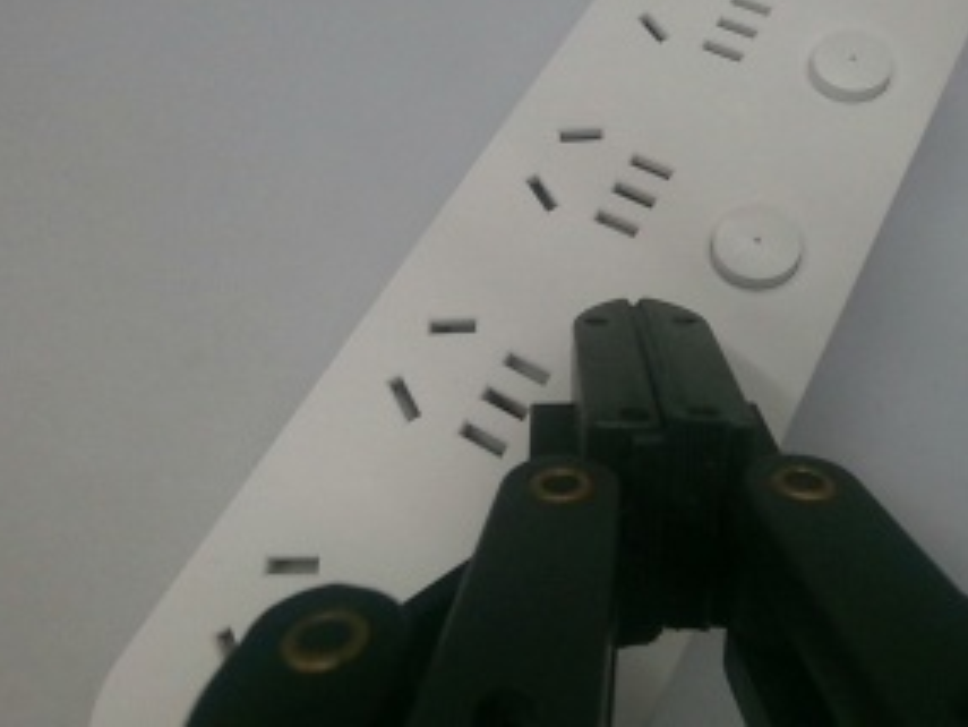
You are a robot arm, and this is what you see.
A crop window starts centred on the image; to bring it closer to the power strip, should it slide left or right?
right

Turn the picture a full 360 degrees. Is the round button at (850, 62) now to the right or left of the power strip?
right

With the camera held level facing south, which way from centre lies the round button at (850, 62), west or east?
west

